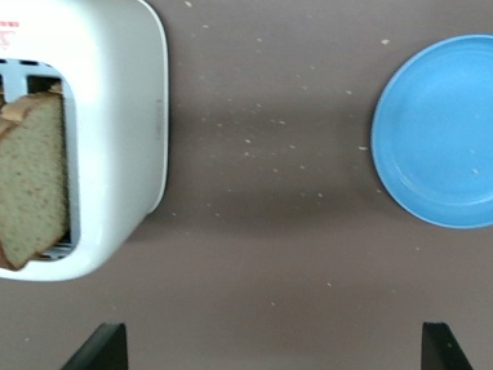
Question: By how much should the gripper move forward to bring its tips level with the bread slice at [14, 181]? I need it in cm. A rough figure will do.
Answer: 15

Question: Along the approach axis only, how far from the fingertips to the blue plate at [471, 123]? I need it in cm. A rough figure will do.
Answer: 36

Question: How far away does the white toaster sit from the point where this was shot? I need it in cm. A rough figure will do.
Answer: 33

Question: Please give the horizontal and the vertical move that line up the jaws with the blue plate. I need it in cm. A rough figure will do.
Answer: right by 18, up by 5

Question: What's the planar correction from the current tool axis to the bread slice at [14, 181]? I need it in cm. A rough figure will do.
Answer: left by 17, up by 3

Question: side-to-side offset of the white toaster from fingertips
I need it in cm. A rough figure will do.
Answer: left by 18

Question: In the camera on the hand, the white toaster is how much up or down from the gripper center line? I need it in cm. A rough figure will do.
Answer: up by 12

